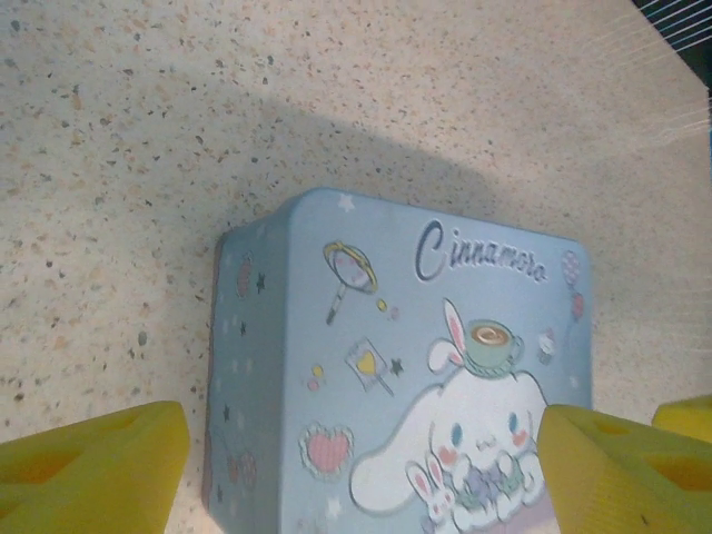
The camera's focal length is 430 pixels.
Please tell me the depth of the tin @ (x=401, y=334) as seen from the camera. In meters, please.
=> 0.146 meters
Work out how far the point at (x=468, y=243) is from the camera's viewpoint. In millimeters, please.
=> 169 millimeters
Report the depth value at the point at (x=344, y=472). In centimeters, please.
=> 13.0 centimeters
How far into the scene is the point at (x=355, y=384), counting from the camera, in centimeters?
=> 13.4 centimeters
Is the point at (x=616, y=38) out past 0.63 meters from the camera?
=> no
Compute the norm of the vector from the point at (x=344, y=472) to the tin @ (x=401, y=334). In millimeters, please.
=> 46 millimeters
